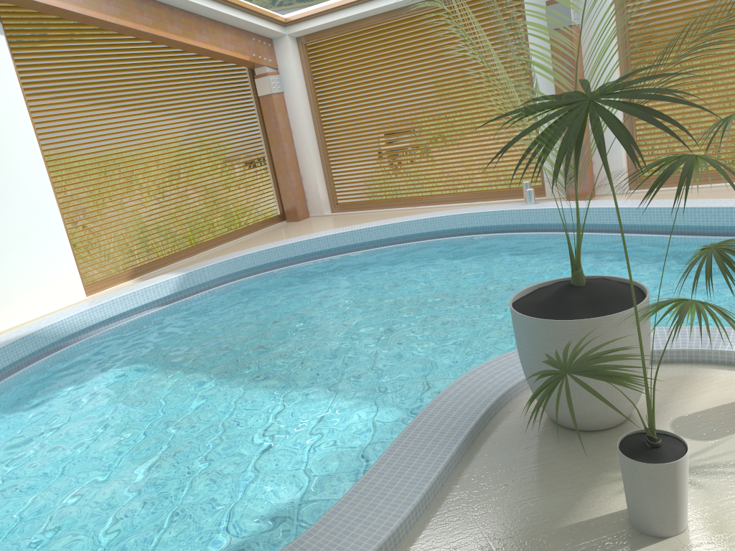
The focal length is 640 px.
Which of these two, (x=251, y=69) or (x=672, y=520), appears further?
(x=251, y=69)

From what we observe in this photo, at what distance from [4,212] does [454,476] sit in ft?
21.6

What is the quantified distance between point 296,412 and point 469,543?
7.19 ft

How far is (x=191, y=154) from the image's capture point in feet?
50.5

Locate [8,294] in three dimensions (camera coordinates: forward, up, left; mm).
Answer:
(7417, -222, 4178)

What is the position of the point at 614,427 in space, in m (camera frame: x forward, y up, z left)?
(3.14, -0.75, -1.22)

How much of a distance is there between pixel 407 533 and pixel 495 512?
0.38 m

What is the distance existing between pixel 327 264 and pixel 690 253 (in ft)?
14.7

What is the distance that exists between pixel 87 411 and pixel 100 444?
0.76 meters

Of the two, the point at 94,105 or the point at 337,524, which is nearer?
the point at 337,524

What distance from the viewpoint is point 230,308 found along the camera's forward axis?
750 cm

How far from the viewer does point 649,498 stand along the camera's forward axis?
2.34 metres

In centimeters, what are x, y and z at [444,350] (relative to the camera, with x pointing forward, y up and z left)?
(512, -60, -62)

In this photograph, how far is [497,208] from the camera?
8589 mm

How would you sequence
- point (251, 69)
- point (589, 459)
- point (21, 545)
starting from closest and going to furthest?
point (589, 459), point (21, 545), point (251, 69)

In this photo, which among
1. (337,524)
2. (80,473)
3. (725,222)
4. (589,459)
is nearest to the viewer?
(337,524)

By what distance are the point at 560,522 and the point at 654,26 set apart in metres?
7.36

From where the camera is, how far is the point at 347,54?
34.3 ft

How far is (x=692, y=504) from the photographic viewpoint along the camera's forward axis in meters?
2.52

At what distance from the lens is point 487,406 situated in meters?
3.42

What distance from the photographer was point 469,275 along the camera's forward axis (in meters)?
6.99

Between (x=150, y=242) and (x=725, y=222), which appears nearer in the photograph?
(x=725, y=222)

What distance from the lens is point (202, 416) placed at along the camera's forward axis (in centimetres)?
477
